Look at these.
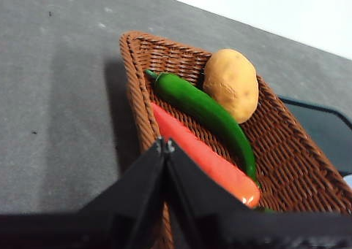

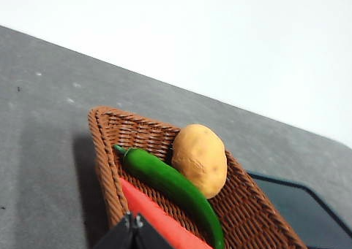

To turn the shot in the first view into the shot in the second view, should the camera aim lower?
no
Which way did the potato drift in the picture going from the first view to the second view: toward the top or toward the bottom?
toward the bottom
